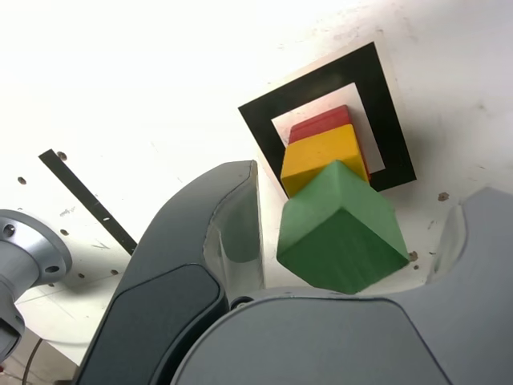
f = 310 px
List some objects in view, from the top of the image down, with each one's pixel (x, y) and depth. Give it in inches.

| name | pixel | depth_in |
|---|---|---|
| red cube | [337, 117] | 7.8 |
| yellow cube | [304, 158] | 6.5 |

